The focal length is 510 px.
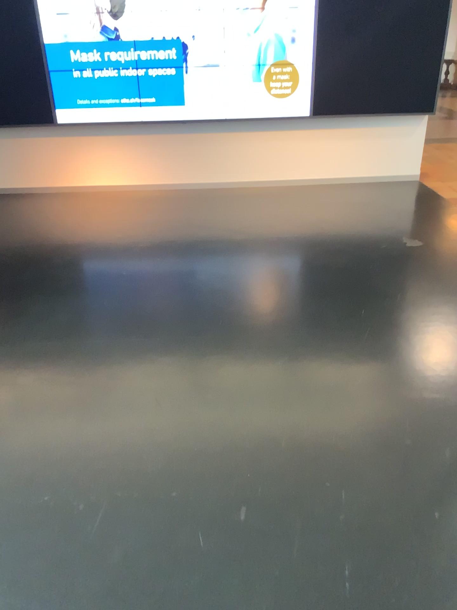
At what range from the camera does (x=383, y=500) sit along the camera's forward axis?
220 centimetres

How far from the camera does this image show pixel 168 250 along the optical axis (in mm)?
4930

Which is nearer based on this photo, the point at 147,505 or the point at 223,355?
the point at 147,505

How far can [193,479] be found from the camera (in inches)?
91.7

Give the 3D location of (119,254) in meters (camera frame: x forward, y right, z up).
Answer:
(4.82, -1.03, 0.41)

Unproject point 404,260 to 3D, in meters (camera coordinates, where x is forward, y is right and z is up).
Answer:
(4.61, 1.62, 0.35)

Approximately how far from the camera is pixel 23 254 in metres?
4.87

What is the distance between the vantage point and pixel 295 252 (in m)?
4.80

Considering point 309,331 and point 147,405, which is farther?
point 309,331

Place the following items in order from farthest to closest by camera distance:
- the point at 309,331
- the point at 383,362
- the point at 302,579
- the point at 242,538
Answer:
the point at 309,331, the point at 383,362, the point at 242,538, the point at 302,579

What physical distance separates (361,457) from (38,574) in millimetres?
1488

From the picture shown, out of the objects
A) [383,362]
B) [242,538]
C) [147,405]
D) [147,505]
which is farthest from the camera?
[383,362]

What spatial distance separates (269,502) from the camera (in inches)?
86.7

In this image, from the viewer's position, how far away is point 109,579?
190 centimetres

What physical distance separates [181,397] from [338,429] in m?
0.88

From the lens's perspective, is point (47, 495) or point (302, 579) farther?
point (47, 495)

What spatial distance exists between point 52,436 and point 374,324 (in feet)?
7.36

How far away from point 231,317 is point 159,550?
1.94 metres

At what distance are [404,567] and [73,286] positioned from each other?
3.21 metres

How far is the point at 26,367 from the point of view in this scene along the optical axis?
10.4 feet

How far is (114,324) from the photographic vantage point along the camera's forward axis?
11.9 feet

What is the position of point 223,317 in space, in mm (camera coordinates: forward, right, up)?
(3723, -28, -137)

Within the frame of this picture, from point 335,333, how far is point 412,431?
1020 millimetres
